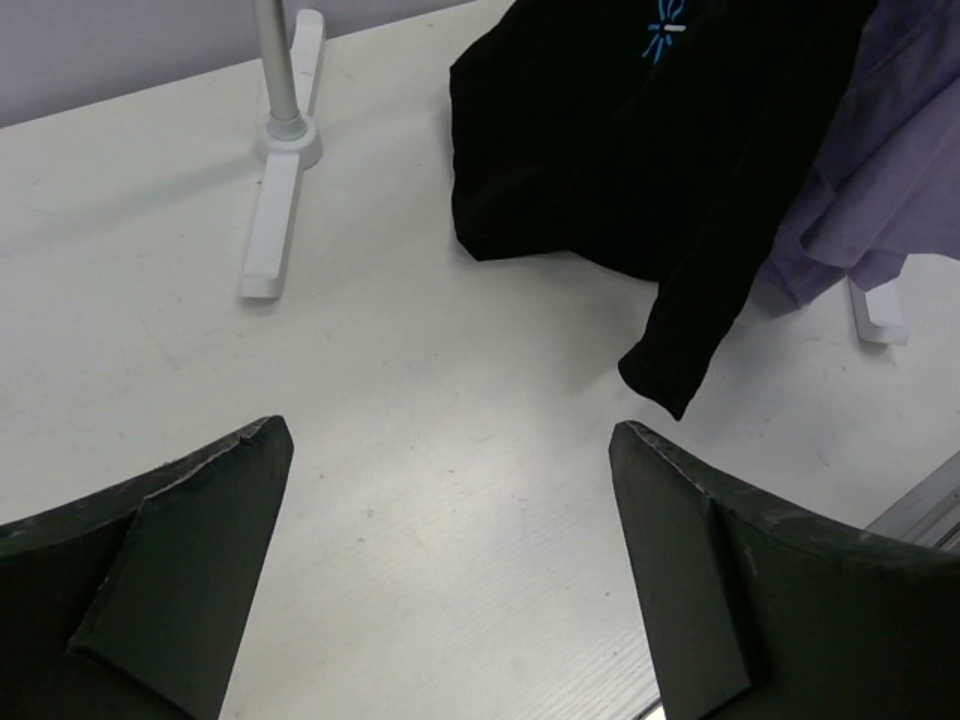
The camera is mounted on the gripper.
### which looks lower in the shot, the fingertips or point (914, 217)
the fingertips

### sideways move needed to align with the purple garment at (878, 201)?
22.9 cm right

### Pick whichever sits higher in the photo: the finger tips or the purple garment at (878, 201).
the purple garment at (878, 201)

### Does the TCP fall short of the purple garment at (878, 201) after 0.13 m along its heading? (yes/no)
yes

